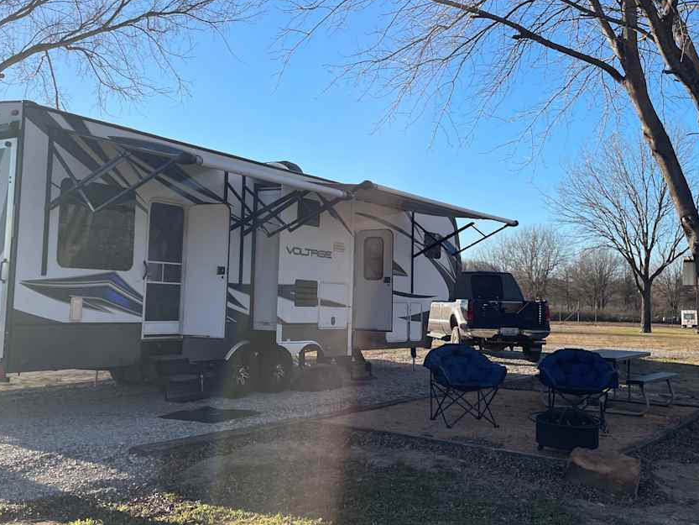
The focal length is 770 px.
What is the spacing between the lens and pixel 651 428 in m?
8.39

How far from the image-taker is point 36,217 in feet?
24.9

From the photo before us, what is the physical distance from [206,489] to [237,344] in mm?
4510

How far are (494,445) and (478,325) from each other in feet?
31.8

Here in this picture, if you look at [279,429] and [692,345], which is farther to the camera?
[692,345]

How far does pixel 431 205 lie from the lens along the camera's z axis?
12344mm

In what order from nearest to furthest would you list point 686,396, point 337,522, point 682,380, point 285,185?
point 337,522, point 285,185, point 686,396, point 682,380

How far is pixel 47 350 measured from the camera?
7626mm

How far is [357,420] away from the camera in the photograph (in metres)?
8.43

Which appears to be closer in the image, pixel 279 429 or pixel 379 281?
pixel 279 429

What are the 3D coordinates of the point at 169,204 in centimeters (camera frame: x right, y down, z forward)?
(-223, -72, 949)

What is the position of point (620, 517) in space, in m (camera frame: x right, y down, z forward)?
(1.79, 1.68, 5.23)

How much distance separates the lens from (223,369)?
9891 millimetres

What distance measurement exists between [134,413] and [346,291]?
13.1ft

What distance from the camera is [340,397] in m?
10.5

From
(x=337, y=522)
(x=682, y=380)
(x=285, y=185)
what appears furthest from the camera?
(x=682, y=380)

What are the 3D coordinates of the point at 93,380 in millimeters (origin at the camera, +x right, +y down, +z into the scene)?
(-3811, 1747, 11388)

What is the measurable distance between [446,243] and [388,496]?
9601 millimetres

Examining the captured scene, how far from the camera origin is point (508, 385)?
12.2 m

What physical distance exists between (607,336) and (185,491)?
25910mm

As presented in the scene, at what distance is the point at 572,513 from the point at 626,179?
3239 centimetres

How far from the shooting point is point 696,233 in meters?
7.70

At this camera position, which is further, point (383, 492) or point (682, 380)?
point (682, 380)
